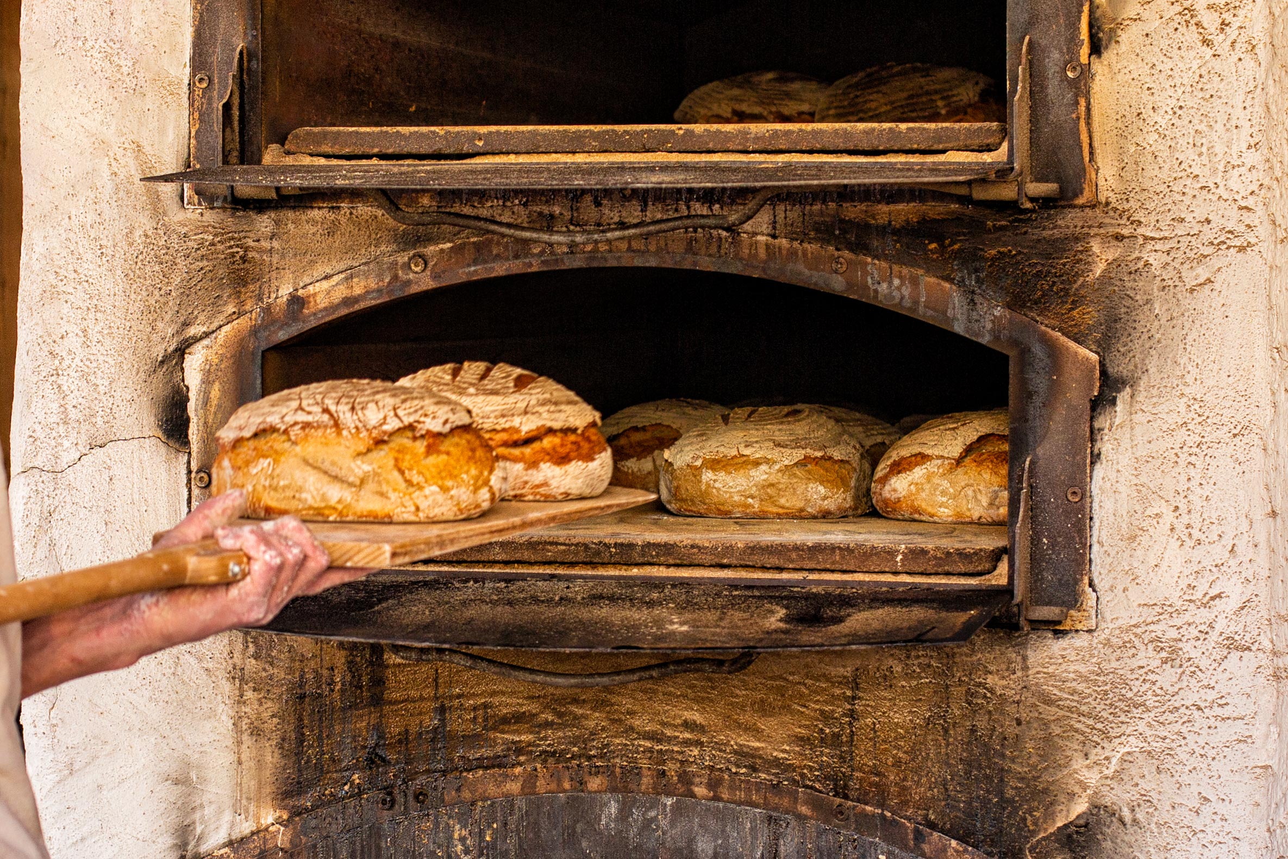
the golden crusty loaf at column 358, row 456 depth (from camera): 1.49 metres
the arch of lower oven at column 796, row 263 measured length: 0.94 metres
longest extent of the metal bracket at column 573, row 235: 0.43 metres
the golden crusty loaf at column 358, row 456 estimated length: 0.26 metres
